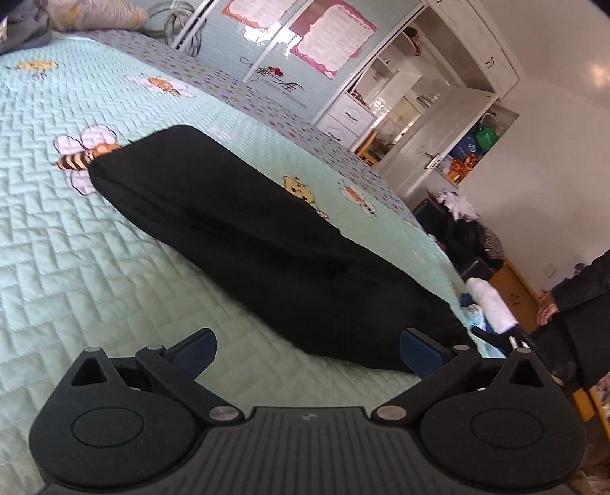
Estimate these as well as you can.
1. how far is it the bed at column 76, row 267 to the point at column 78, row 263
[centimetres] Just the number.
0.4
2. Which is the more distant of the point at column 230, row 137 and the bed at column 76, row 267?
point at column 230, row 137
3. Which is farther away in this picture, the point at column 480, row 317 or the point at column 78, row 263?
point at column 480, row 317
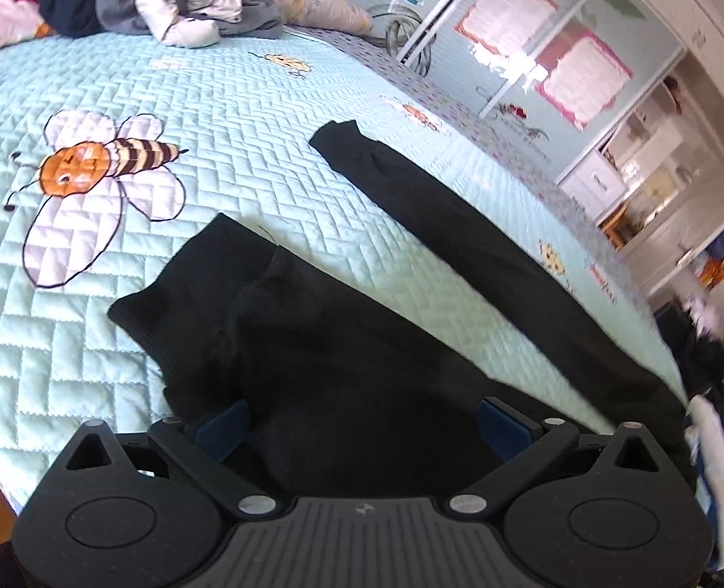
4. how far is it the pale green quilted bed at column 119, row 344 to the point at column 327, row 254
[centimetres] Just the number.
15.4
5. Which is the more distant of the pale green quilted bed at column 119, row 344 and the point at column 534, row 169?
point at column 534, row 169
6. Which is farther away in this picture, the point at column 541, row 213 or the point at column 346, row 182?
point at column 541, row 213
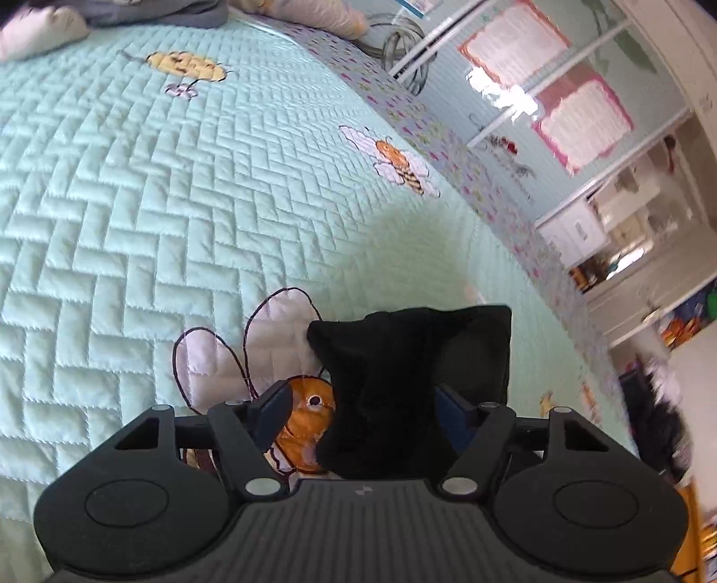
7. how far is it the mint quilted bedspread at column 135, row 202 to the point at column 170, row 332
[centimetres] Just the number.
8.0
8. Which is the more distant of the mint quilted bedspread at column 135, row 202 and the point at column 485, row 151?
point at column 485, row 151
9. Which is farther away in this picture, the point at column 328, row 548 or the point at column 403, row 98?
point at column 403, row 98
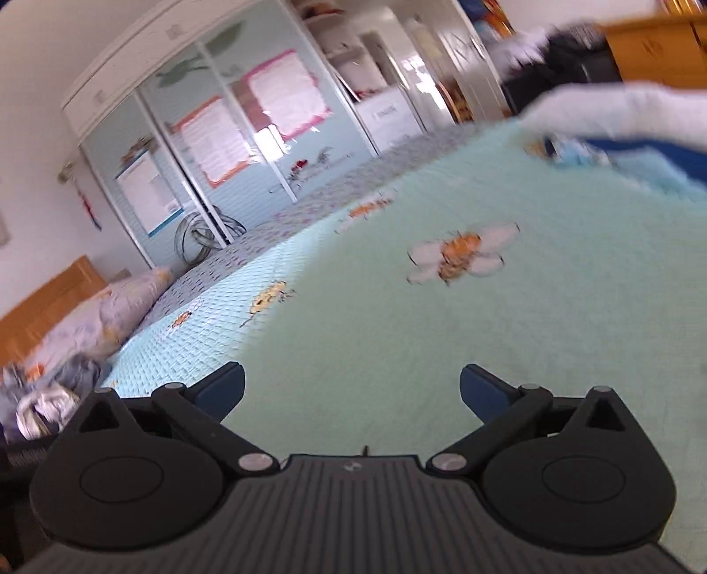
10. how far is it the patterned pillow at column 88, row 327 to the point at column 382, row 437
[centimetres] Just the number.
137.6
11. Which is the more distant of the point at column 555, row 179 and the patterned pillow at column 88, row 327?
patterned pillow at column 88, row 327
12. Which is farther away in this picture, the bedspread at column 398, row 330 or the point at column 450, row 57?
point at column 450, row 57
